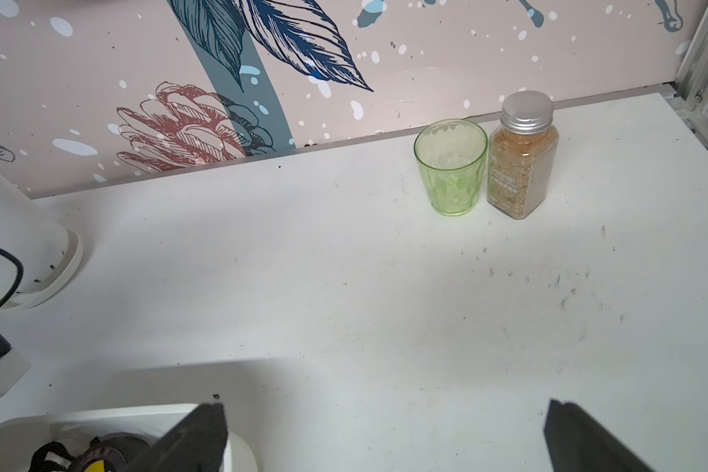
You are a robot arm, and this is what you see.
Where's the metal-capped spice jar seen at (526, 136) relative to you, gripper frame, all three ways? The metal-capped spice jar seen at (526, 136) is 123 millimeters right, 18 millimeters up and 241 millimeters forward.
